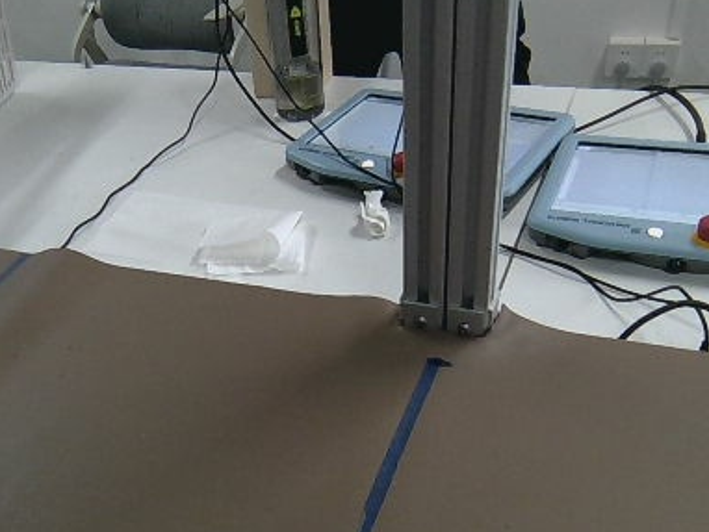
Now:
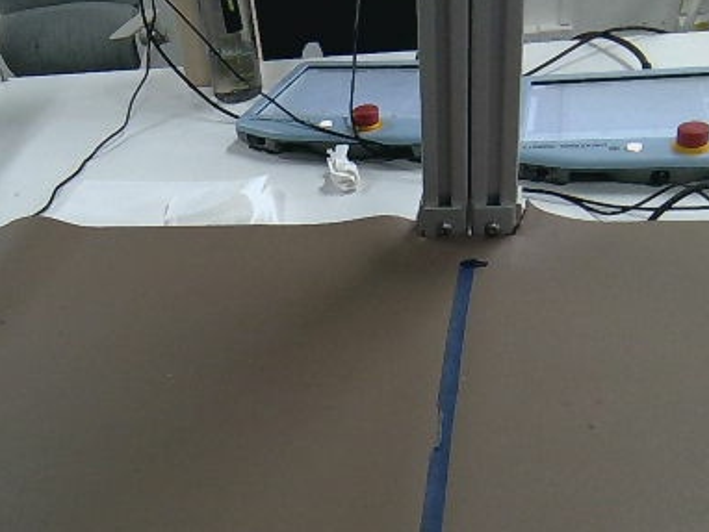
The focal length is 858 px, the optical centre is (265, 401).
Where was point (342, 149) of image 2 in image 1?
[376, 194]
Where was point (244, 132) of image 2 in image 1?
[291, 160]
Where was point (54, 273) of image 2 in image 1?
[71, 310]
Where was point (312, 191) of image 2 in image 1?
[343, 232]
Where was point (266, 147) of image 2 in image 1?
[311, 177]
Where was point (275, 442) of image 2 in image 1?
[215, 520]
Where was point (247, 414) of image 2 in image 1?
[199, 487]
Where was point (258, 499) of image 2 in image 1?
out of view
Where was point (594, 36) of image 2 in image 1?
[662, 91]
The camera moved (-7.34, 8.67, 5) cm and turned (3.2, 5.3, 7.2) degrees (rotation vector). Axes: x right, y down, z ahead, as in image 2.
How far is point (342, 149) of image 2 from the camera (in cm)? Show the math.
In image 1: (376, 194)
Lens distortion: small
With the camera's turn undone = (376, 194) rotated by (-3.2, -5.3, -7.2) degrees = (272, 238)
Disparity in y = 238 - 149 = 89 px
Pixels from centre = 238 - 401 = -163 px
Depth = (focal length · move down - pixels from centre · move ahead) / disparity = (858 · 8.67 - (-163) · 5) / 89 = (7438.86 - (-815)) / 89 = 8253.86 / 89 = 92.7 cm
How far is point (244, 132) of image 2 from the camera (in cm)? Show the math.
In image 1: (291, 160)
Lens distortion: small
With the camera's turn undone = (291, 160) rotated by (-3.2, -5.3, -7.2) degrees = (185, 214)
Disparity in y = 214 - 132 = 82 px
Pixels from centre = 214 - 401 = -187 px
Depth = (focal length · move down - pixels from centre · move ahead) / disparity = (858 · 8.67 - (-187) · 5) / 82 = (7438.86 - (-935)) / 82 = 8373.86 / 82 = 102.1 cm
